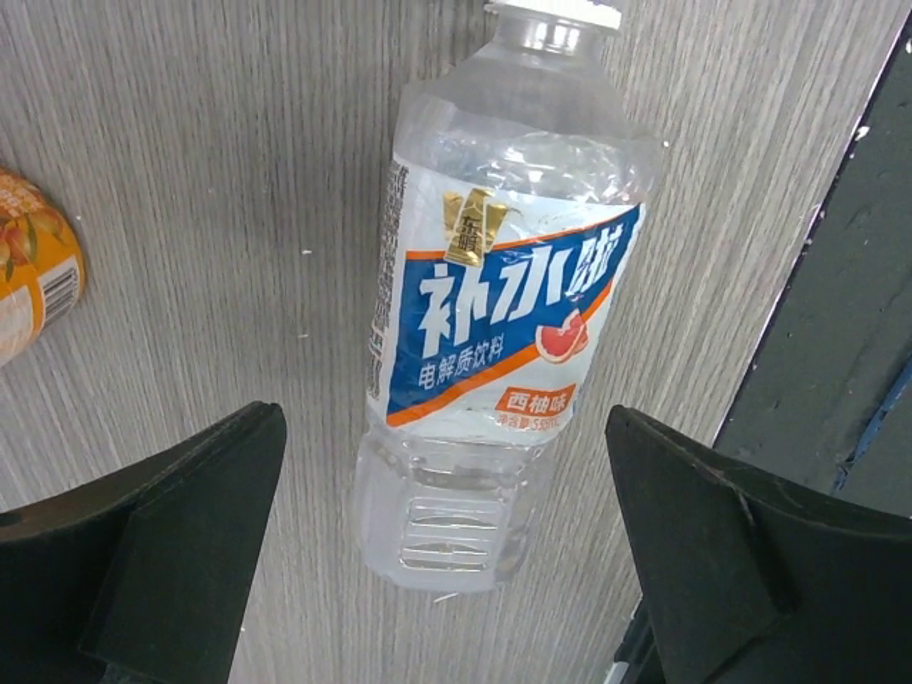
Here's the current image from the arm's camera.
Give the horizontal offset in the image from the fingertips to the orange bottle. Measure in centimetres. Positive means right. -12.6
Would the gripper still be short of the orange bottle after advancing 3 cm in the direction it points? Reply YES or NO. YES.
